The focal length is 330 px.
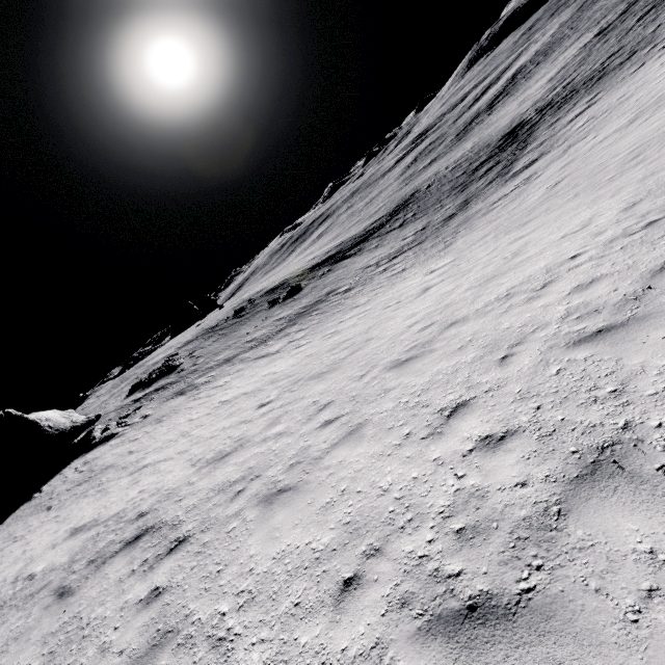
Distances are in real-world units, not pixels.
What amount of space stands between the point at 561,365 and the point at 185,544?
7186 millimetres

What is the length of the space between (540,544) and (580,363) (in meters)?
2.71

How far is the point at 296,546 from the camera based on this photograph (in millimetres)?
4543

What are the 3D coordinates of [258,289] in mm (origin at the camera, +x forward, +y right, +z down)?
(50094, -11193, -6497)

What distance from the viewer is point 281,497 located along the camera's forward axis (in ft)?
19.4

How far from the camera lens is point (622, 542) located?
8.22ft

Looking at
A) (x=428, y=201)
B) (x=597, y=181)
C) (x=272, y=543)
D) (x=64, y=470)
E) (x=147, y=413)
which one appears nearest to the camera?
(x=272, y=543)

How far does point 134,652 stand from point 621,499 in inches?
244

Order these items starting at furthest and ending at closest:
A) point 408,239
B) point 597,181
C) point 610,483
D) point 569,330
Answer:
point 408,239 > point 597,181 > point 569,330 > point 610,483

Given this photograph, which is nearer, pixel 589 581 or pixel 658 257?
pixel 589 581

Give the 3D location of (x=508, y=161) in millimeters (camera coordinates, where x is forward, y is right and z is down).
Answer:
(28516, 15104, -14659)

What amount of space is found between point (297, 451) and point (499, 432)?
432cm

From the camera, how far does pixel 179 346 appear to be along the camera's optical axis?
4125cm

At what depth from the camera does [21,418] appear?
19.8 metres

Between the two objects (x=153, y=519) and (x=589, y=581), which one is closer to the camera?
(x=589, y=581)

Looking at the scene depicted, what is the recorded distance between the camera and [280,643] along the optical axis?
11.2 ft

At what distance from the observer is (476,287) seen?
10477mm

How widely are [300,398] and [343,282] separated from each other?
70.6 feet

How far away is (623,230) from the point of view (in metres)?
7.55

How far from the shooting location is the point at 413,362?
7988 millimetres

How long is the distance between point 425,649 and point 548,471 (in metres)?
1.97

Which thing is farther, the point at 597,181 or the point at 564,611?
the point at 597,181

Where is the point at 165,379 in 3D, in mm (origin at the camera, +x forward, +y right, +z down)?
(28766, -14428, 4090)
